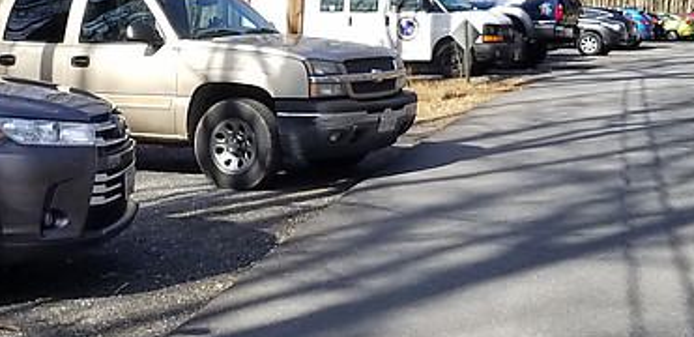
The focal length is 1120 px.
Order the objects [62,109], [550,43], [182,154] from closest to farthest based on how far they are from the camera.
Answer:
[62,109], [182,154], [550,43]

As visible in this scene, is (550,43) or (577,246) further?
(550,43)

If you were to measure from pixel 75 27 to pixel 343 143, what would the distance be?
269 centimetres

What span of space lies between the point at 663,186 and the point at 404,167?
7.98 ft

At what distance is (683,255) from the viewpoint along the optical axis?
7.88 metres

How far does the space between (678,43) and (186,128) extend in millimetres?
42042

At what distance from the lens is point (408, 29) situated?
72.9 ft

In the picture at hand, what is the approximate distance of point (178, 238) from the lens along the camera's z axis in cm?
809

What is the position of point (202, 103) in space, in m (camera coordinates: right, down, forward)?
(-1.32, -0.59, 10.19)

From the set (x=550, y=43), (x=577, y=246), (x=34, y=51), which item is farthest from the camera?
(x=550, y=43)

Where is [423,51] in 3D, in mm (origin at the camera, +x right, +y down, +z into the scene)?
(1487, -2319, 22410)

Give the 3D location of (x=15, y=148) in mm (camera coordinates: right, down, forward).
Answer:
(-1804, -104, 5951)

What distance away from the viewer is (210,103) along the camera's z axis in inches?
402

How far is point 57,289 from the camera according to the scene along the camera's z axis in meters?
6.61

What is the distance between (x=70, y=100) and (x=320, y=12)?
15.8 metres

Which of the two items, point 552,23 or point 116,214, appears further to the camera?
point 552,23

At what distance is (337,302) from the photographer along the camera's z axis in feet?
21.4

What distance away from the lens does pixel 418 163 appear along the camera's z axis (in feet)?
38.1

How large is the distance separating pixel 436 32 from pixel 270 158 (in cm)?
1280

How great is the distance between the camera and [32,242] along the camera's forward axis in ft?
19.6

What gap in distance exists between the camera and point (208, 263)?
744 centimetres

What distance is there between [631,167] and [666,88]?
989 centimetres

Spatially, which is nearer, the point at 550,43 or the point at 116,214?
the point at 116,214
